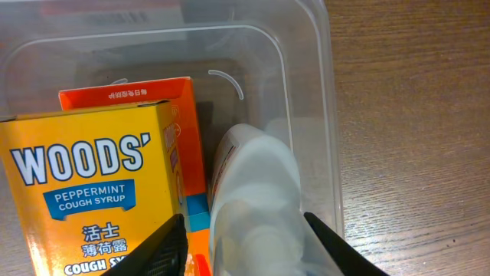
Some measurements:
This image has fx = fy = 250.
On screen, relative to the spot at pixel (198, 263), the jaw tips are higher.
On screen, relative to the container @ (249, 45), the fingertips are lower.
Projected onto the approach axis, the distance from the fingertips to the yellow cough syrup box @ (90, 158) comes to 0.8 centimeters.
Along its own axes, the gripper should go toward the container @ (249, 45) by 0.3 centimeters right and 5.3 centimeters up.
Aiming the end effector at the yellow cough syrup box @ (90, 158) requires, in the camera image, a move up.
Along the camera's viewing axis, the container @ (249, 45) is 18.4 centimeters out.
